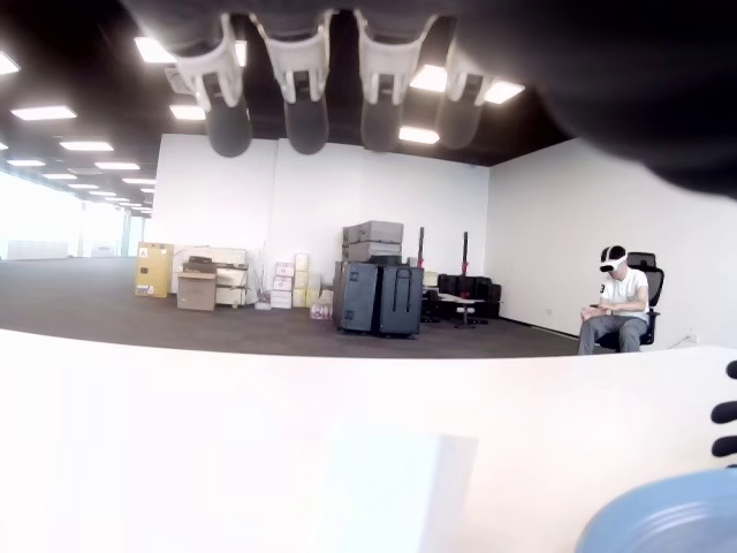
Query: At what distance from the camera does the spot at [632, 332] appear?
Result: 3.16 metres
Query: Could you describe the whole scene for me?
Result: A white tabletop fills the foreground, with dark robotic fingertips hanging into view from above. Beyond it is a large open room with white walls, a dark ceiling with bright panel lights, and boxes and cases on the floor. Someone sits off to the right.
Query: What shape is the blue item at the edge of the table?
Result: It looks round, with a curved rim.
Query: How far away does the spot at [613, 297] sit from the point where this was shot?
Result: 3.40 metres
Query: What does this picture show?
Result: It shows a robot hand's view over a white table into a spacious room with stacked boxes, dark cases and a seated person wearing a headset.
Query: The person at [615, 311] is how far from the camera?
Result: 3.37 metres
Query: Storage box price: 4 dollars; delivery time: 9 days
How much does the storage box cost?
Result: 4 dollars
